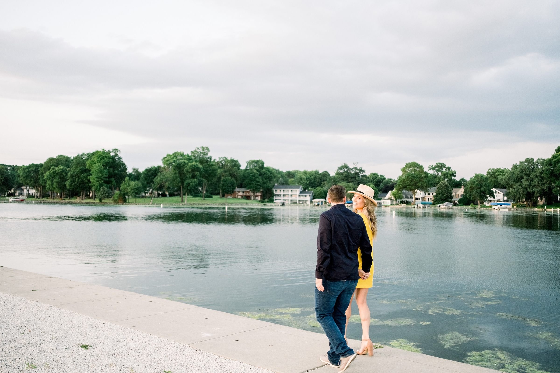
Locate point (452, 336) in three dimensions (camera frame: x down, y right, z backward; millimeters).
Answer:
(2811, 3225, -7770)

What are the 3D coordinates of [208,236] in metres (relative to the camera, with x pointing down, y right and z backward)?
(3.34, -4.77, -27.78)

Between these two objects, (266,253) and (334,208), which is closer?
(334,208)

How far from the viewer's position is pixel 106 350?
481 cm

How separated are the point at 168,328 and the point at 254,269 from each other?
9479 mm

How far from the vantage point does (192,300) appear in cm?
1016

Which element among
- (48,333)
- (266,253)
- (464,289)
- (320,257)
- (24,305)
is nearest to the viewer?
(320,257)

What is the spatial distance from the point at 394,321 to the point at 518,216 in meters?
74.1

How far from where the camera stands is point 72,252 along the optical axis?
61.3 feet

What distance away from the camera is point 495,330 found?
8305 mm

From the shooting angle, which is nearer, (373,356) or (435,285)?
(373,356)

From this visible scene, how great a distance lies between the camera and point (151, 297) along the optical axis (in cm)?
786

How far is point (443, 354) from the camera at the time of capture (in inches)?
269

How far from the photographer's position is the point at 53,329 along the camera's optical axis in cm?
563

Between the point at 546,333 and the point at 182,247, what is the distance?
17.0 metres

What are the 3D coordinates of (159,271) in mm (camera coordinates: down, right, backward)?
(2953, -4199, -14531)

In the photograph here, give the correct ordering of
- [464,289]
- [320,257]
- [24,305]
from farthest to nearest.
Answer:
[464,289]
[24,305]
[320,257]

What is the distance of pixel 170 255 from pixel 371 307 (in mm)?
11246

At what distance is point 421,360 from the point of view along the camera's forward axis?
4750 millimetres

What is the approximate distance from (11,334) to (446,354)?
6423 mm

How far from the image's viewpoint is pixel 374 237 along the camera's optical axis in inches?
217

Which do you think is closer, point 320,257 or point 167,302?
point 320,257

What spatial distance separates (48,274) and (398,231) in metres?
28.8
